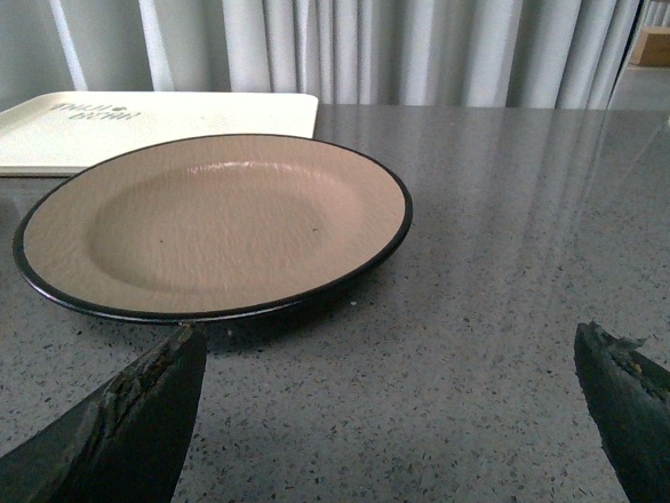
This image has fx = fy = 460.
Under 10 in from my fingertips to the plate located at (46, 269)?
Yes

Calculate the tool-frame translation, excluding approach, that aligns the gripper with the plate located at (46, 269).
Left: 5.9 in, down: 2.1 in

